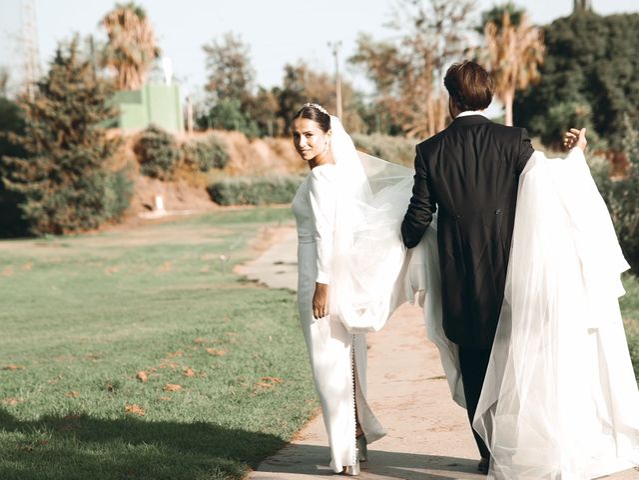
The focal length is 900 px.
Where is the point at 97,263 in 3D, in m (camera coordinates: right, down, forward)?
(-6.12, 0.65, 24.83)

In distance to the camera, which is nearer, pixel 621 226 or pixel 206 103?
pixel 621 226

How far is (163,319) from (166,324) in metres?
0.65

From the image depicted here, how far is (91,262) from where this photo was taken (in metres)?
25.3

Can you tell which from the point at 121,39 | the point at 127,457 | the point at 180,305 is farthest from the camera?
the point at 121,39

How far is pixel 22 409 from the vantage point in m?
7.38

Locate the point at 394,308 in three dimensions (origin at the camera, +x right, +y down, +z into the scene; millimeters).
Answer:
(434, 394, 5188)

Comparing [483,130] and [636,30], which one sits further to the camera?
[636,30]

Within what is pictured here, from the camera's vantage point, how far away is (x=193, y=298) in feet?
52.8

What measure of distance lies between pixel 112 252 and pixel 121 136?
11.7 metres

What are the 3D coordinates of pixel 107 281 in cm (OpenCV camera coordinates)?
(-481, 94, 2041)

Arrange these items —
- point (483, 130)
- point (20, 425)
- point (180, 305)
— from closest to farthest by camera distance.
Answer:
1. point (483, 130)
2. point (20, 425)
3. point (180, 305)

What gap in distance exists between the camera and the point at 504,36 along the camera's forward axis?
56.4m

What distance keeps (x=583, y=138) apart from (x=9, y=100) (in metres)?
39.0

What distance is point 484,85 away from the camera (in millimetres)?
4777

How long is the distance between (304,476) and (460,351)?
1179mm

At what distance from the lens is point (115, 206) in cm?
3988

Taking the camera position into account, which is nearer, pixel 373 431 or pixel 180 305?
pixel 373 431

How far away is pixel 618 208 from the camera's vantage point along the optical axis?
18438 mm

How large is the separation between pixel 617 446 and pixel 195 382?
440 cm

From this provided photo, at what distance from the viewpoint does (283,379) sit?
8242 mm

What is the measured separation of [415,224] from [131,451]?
2.44 m

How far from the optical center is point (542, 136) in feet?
196
